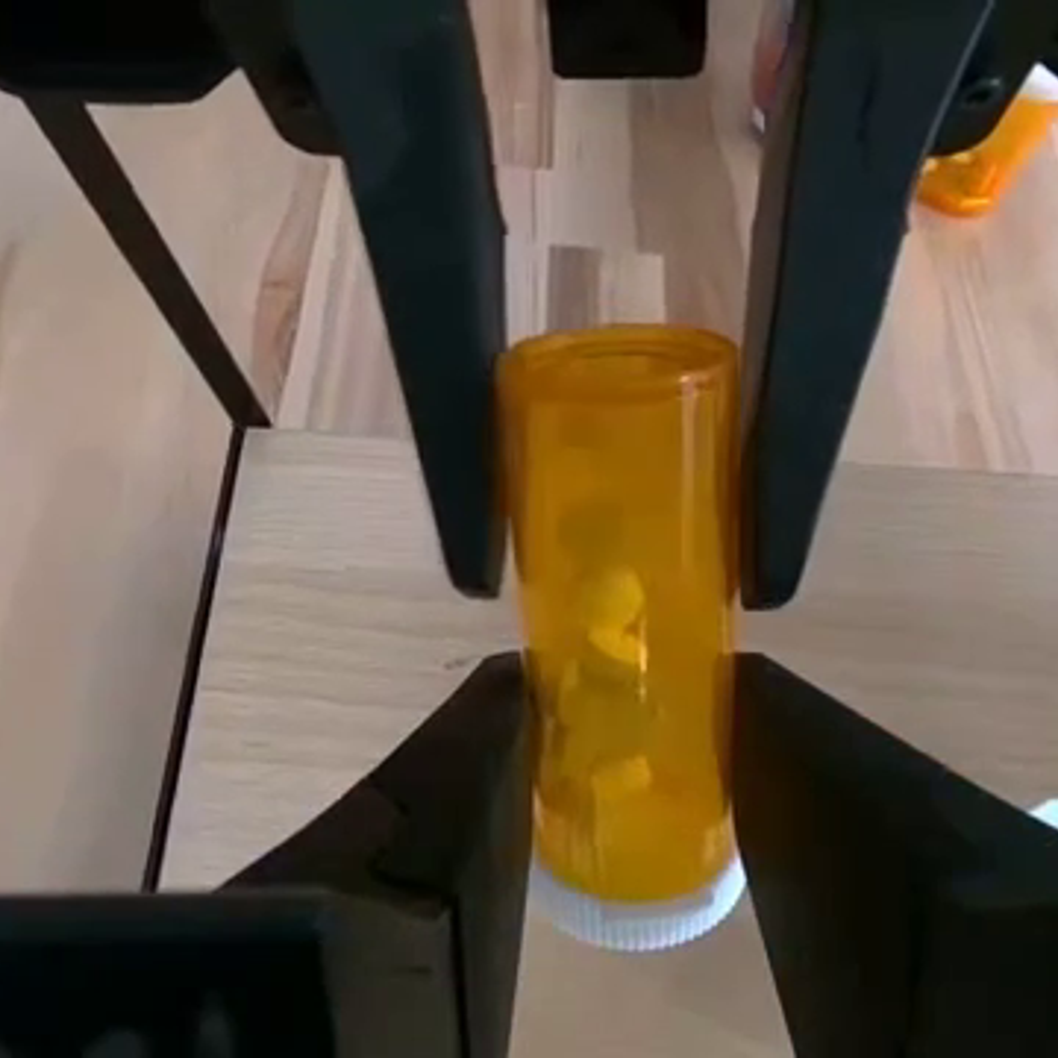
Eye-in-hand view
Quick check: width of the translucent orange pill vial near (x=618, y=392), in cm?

2.1

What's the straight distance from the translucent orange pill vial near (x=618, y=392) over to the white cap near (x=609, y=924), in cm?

5.7

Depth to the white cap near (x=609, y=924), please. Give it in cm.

10.3

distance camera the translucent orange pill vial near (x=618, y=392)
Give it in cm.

8.7

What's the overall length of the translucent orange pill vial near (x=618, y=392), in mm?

66

